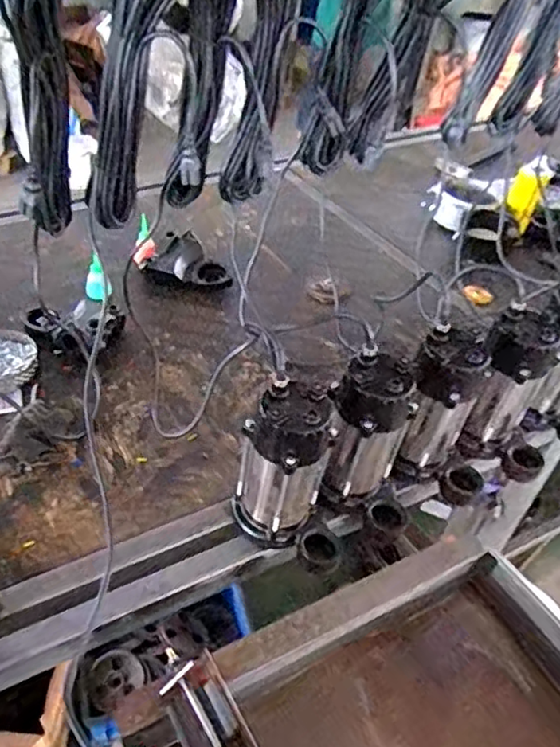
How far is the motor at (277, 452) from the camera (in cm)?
80.8
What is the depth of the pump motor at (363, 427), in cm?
84.5
